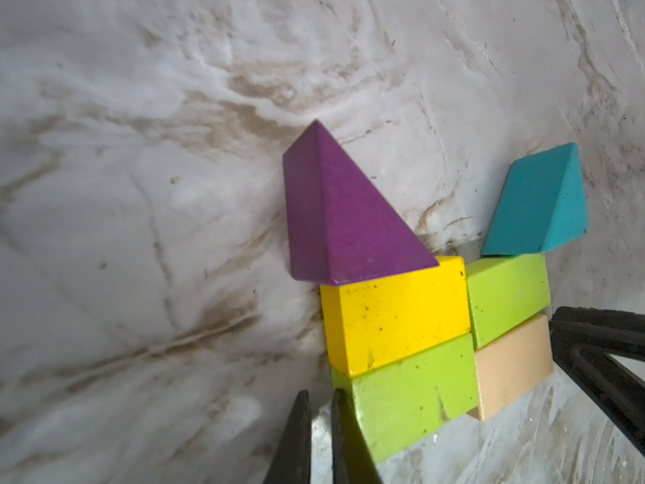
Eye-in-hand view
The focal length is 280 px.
[request] Compute the left/right, up/down and forward/back components of the move to the teal triangular block at column 541, row 206, in the hand frame. Answer in millimeters.
[reply] right: 101 / up: 47 / forward: 59
[request] Is the yellow block at column 395, row 315 on the gripper's line, within 50 mm? (Y/N)
[reply] Y
[request] find the forward offset of the yellow block at column 395, row 315 from the fingertips along the gripper's axis
Answer in millimeters. Leave out the unit.
[reply] 14
[request] Looking at the gripper, is the lime green block at column 412, row 396 off to its left or its right?
[reply] right
[request] you're the gripper. is the tan block at column 515, row 367 less than 200 mm from your fingertips? (Y/N)
[reply] Y
[request] What planar nudge makes the fingers point straight at the purple triangular block at column 341, row 214 in millimeters?
[reply] right: 5 / up: 62
